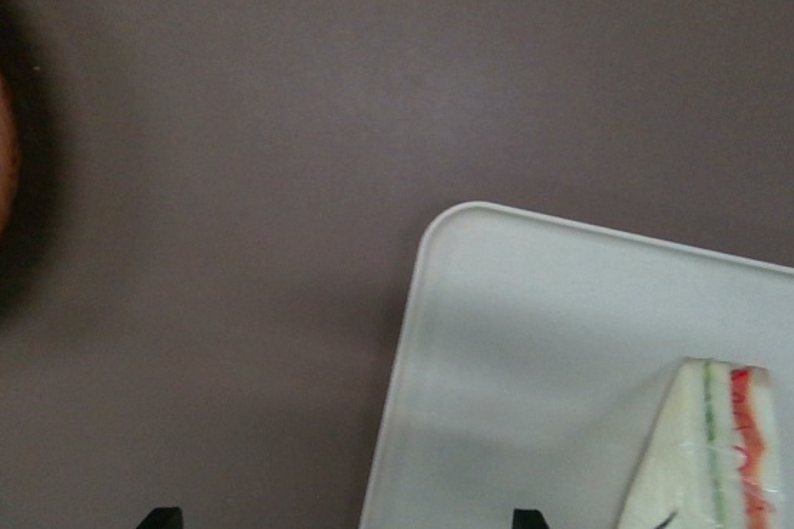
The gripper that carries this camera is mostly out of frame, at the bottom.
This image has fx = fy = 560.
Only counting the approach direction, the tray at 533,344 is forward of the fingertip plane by 19 centimetres.
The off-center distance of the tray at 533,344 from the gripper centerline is 10 centimetres to the right.
